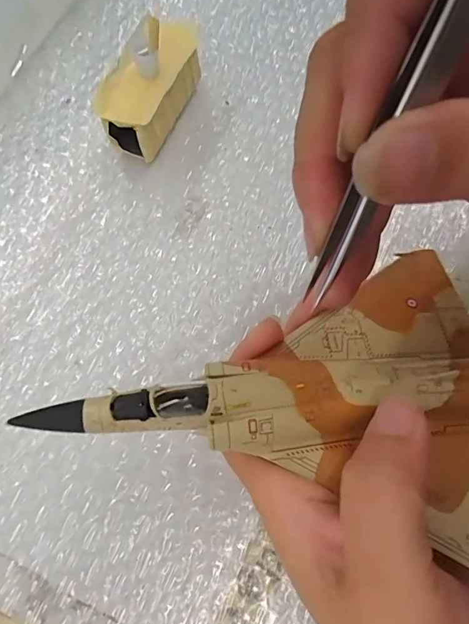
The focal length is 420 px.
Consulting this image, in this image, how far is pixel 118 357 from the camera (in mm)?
190

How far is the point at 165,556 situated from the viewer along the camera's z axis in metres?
0.160

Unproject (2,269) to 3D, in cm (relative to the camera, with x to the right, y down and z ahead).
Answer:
(-11.3, -2.1, 20.8)

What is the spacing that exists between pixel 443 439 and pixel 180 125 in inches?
7.98

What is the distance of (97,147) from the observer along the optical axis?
0.234 meters

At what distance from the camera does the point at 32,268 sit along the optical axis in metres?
0.208

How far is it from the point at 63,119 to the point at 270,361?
198 mm

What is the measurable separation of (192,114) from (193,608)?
9.30 inches

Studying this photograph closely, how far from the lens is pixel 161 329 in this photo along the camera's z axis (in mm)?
195

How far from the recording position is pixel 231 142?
0.757 ft

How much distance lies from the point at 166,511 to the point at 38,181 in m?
0.177

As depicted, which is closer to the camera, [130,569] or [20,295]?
[130,569]

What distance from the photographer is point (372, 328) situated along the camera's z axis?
15.7cm

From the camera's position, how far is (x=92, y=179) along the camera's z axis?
22.6cm

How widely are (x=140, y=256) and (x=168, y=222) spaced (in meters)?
0.023

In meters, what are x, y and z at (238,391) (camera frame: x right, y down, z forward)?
(0.001, 0.024, 0.126)

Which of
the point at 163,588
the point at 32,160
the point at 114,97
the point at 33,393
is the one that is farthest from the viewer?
the point at 32,160

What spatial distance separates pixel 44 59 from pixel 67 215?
117mm

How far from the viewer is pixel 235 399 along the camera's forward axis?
0.409 ft

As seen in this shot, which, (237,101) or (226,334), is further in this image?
(237,101)

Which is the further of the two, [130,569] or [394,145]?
[130,569]

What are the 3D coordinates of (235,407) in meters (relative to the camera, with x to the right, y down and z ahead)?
(0.000, 0.028, 0.125)

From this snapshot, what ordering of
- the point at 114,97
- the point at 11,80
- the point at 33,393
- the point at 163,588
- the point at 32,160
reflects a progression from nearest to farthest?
the point at 163,588, the point at 33,393, the point at 114,97, the point at 32,160, the point at 11,80
